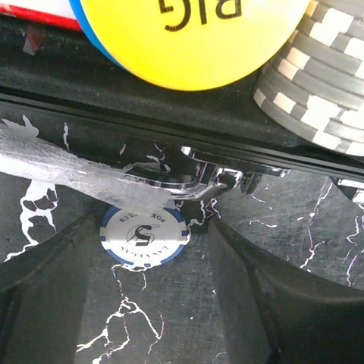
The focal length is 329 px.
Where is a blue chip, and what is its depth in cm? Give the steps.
Location: (144, 235)
Edges: (99, 239), (190, 236)
Size in pixels = sqrt((190 - 99)**2 + (239 - 236)**2) = 91 px
True size ~ 4.2 cm
Distance = focal length * true size / size in pixels = 329 * 4.2 / 91 = 15.2 cm
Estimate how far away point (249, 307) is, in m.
0.086
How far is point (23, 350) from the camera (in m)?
0.072
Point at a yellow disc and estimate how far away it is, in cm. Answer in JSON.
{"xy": [195, 30], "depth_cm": 7.2}
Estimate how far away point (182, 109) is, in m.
0.078
